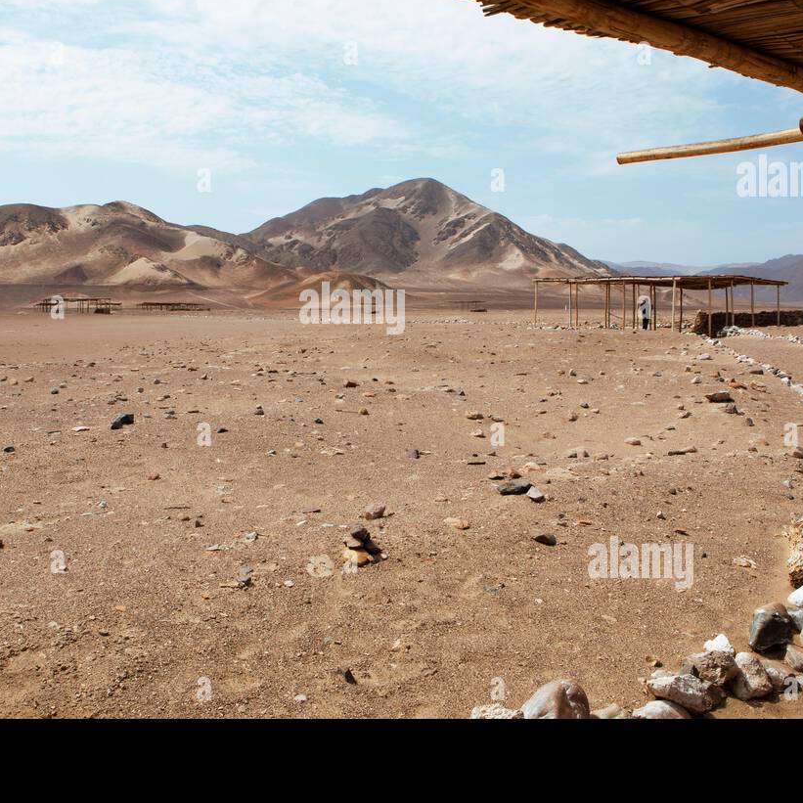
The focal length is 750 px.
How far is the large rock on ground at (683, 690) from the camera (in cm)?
354.7
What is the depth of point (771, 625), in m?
4.027
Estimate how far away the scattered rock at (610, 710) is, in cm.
337.9
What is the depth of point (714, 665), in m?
3.680
